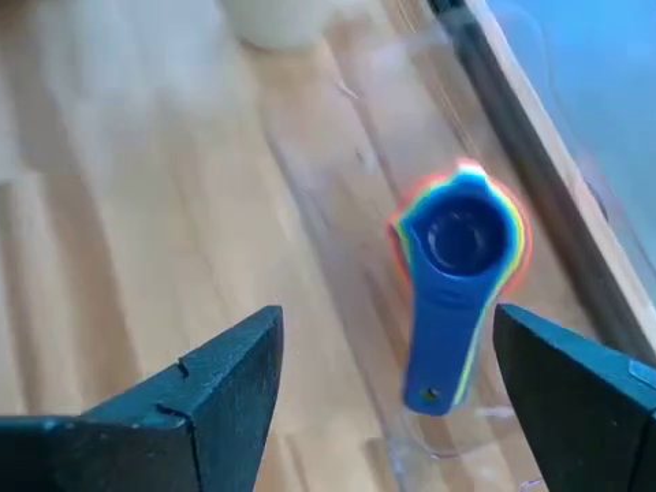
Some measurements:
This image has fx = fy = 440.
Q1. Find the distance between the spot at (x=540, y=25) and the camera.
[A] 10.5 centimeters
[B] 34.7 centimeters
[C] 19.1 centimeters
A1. B

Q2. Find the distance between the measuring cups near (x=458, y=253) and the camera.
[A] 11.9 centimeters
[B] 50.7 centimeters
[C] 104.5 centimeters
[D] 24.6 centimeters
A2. D

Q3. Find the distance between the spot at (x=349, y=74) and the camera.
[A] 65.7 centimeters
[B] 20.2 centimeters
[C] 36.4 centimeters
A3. C

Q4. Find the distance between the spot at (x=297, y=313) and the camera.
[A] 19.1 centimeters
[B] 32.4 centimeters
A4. B

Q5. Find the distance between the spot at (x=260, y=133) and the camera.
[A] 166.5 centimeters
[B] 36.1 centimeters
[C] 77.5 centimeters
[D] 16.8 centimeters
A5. B

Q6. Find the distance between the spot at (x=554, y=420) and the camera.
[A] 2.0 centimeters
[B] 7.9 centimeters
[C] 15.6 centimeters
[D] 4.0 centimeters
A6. B

